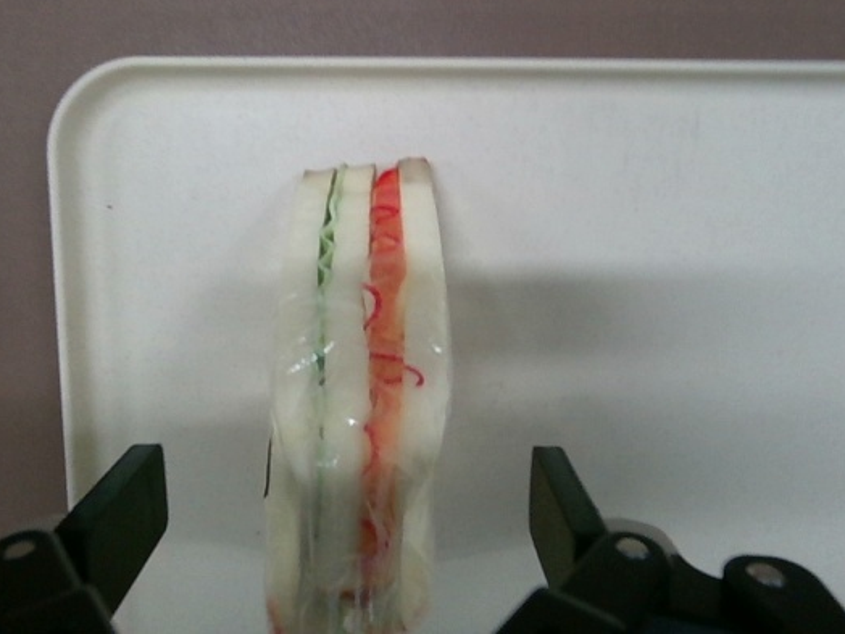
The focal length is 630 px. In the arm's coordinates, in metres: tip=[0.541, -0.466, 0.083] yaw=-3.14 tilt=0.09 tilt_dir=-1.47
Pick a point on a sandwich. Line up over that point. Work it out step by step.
Sandwich: at (358, 392)
Spot straight below the gripper: (352, 455)
Gap right in the picture ≈ 0.002 m
Gap up in the picture ≈ 0.015 m
Picture right, in the arm's axes = (cos(yaw), sin(yaw)) = (cos(-3.14), sin(-3.14)) = (-1.000, -0.002)
Picture up, in the arm's axes = (-sin(yaw), cos(yaw)) = (0.002, -1.000)
Move = gap right × picture right + gap up × picture up = 0.002 × (-1.000, -0.002) + 0.015 × (0.002, -1.000) = (-0.002, -0.015) m
Target = tip + move = (0.541, -0.466) + (-0.002, -0.015) = (0.539, -0.481) m
Distance to move = √((-0.002)² + (-0.015)²) = 0.015 m
Lined up to begin with (within 0.02 m)? 0.015 < 0.02, so yes
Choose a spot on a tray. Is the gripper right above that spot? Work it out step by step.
Tray: at (653, 183)
Spot straight below the gripper: (352, 455)
Gap right in the picture ≈ 0.107 m
Gap up in the picture ≈ 0.073 m
Picture right, in the arm's axes = (cos(yaw), sin(yaw)) = (cos(-3.14), sin(-3.14)) = (-1.000, -0.002)
Picture up, in the arm's axes = (-sin(yaw), cos(yaw)) = (0.002, -1.000)
Move = gap right × picture right + gap up × picture up = 0.107 × (-1.000, -0.002) + 0.073 × (0.002, -1.000) = (-0.107, -0.073) m
Target = tip + move = (0.541, -0.466) + (-0.107, -0.073) = (0.434, -0.539) m
Distance to move = √((-0.107)² + (-0.073)²) = 0.130 m
Lined up (within 0.02 m)? 0.130 ≥ 0.02, so no
